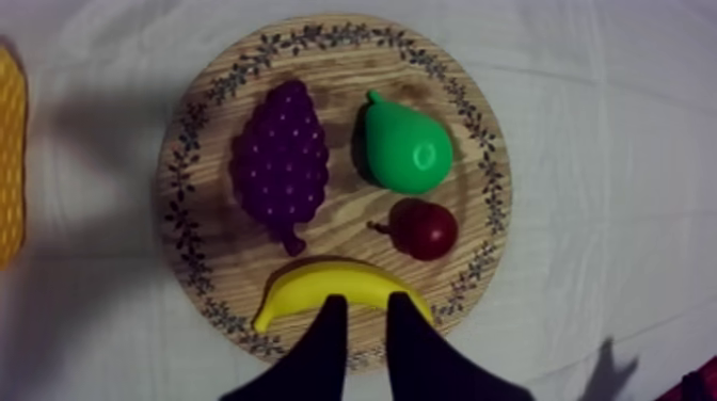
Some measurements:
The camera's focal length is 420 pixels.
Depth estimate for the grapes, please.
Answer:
Around 30.8 cm.
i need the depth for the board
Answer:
It's 36.7 cm away.
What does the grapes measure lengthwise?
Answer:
close to 12.8 cm
